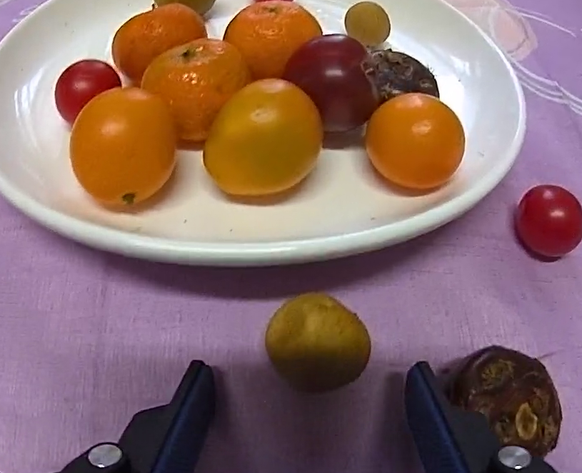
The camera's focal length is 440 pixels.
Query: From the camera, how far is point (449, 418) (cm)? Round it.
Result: 9 centimetres from the camera.
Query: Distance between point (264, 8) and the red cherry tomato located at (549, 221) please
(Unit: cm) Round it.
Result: About 15 centimetres, straight-line.
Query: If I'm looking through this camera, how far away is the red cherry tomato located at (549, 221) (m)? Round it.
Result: About 0.15 metres.
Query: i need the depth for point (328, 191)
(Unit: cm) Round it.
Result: Looks like 16 centimetres.
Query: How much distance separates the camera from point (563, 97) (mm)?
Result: Around 225 millimetres.
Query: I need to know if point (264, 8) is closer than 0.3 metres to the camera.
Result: Yes.
